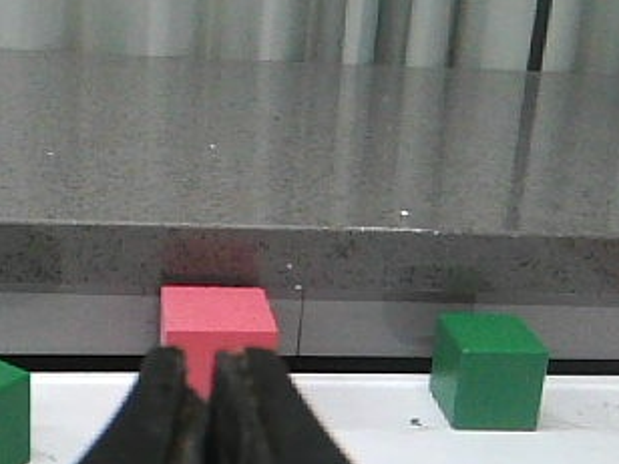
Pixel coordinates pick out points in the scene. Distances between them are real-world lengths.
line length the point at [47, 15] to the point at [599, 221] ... 0.737 m
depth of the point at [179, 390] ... 0.109 m
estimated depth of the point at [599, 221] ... 0.638 m
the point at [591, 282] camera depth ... 0.622 m
